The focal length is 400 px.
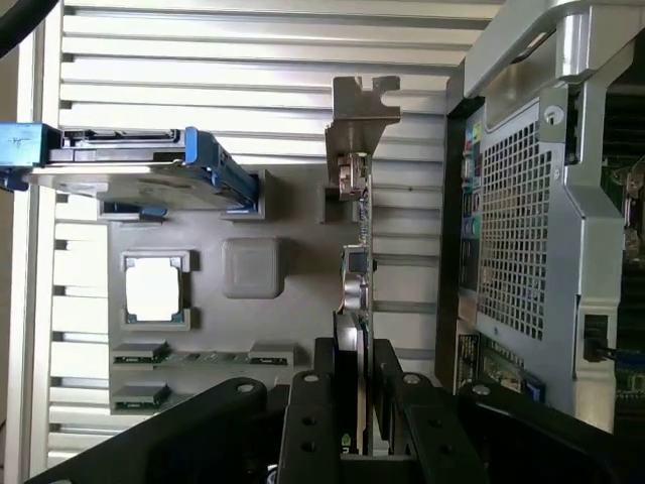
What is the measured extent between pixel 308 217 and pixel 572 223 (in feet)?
0.66

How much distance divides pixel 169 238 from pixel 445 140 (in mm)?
238

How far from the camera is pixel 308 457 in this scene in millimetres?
75

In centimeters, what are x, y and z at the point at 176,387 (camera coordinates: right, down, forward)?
(-11.8, 11.5, 32.2)

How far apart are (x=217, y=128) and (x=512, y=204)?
241 mm

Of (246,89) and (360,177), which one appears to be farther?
(246,89)

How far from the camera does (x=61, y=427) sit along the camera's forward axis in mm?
343

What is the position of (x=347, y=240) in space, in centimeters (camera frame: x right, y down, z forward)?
(2.1, -0.5, 32.7)

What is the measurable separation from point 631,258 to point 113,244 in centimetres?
41.6

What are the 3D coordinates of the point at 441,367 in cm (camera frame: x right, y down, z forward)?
(9.6, 9.7, 31.7)

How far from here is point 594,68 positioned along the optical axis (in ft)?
0.54

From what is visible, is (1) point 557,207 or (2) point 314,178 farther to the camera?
(2) point 314,178

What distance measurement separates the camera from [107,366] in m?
0.34

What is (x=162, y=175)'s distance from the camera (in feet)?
0.58

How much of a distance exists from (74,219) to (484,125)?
34.0 cm

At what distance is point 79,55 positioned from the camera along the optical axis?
341 millimetres

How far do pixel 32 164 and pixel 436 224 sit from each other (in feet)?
0.90

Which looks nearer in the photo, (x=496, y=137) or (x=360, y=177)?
(x=360, y=177)

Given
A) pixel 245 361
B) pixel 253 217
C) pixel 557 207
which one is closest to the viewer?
pixel 557 207

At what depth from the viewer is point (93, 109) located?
1.117 feet

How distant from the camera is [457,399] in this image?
103mm

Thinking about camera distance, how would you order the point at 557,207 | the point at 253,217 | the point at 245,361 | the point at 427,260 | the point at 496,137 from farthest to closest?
the point at 427,260 > the point at 245,361 > the point at 253,217 > the point at 496,137 > the point at 557,207

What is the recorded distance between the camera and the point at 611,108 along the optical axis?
12.01 inches
